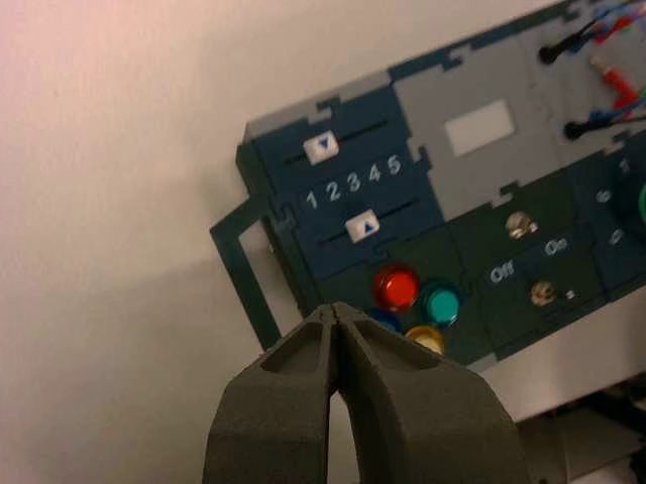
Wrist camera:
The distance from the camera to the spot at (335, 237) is 28.8 cm.
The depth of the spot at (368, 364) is 9.2 cm.
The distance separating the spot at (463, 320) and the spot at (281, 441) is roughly 26.4 cm.
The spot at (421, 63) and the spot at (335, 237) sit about 13.1 cm from each other.
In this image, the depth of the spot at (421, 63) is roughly 29.5 cm.
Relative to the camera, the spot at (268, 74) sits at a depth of 35.7 cm.
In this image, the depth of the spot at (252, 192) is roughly 28.0 cm.
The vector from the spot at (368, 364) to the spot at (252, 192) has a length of 20.4 cm.
